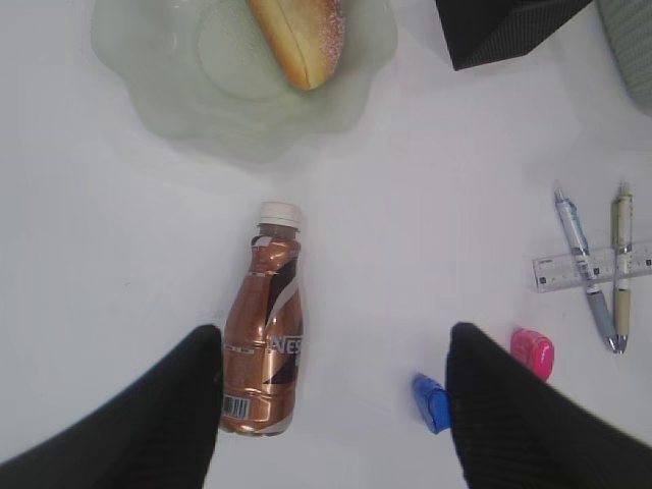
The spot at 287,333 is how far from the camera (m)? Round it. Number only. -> 0.35
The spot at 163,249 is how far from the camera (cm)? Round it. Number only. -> 40
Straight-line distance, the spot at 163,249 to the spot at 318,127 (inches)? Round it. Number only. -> 6
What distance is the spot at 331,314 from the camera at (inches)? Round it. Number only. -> 16
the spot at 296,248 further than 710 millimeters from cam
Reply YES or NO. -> NO.
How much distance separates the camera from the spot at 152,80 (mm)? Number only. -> 380
